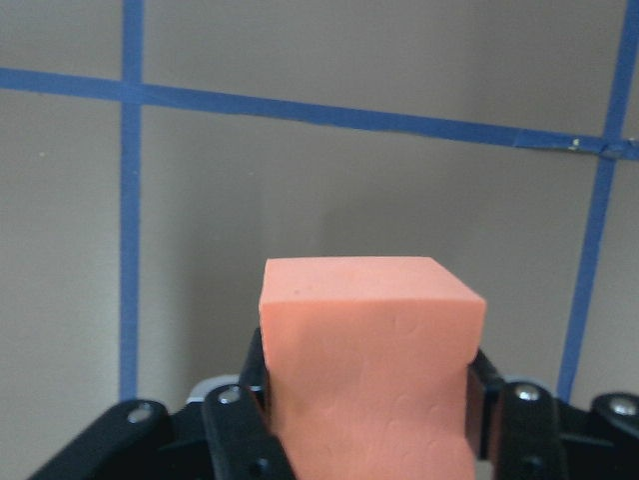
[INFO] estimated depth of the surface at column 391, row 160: 23.4 centimeters
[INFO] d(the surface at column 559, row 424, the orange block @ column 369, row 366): 4.7 centimeters
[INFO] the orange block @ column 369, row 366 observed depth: 12.7 centimeters
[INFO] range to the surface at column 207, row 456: 8.2 centimeters
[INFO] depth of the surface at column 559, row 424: 10.0 centimeters
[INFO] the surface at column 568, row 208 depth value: 24.0 centimeters
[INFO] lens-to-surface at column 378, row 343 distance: 12.5 centimeters
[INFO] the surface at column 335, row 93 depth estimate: 22.8 centimeters
